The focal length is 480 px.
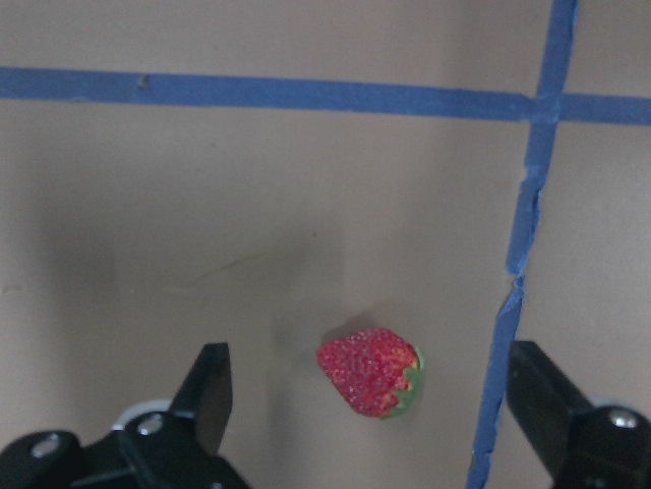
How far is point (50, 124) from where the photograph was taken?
154mm

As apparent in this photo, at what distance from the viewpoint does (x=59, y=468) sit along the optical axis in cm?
9.0

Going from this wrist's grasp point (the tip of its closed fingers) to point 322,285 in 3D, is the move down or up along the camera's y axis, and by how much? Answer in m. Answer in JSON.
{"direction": "up", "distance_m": 0.022}

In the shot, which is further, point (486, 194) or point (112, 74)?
point (486, 194)

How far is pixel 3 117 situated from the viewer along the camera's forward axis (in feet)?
0.500

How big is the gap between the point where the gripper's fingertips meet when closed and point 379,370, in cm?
0.9

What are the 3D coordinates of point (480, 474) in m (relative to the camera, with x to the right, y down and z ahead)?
(0.066, 0.105, 0.214)

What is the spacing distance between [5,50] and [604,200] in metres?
0.210

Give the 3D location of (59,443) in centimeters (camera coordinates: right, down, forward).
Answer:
(-5.5, 4.0, 9.4)

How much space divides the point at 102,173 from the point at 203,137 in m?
0.037

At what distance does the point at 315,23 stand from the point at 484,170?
0.076 meters

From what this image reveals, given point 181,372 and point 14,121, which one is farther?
point 181,372

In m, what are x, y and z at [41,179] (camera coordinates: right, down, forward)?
(-0.098, -0.021, 0.159)

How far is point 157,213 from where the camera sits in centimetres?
16.6

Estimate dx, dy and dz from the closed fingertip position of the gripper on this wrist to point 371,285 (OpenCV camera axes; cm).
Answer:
(0.3, -2.2, 2.1)

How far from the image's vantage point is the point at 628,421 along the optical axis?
96 mm

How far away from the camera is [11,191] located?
6.28 inches

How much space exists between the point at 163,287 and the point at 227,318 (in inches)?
1.02

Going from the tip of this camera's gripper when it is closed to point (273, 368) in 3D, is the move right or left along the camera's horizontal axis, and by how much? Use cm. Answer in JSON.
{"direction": "left", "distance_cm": 3.5}

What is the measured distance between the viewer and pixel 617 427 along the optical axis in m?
0.095

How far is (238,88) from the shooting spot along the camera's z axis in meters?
0.155

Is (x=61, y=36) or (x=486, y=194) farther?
(x=486, y=194)

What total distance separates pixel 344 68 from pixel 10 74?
0.346 ft

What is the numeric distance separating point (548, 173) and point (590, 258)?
0.040 m

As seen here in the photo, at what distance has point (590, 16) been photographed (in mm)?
156
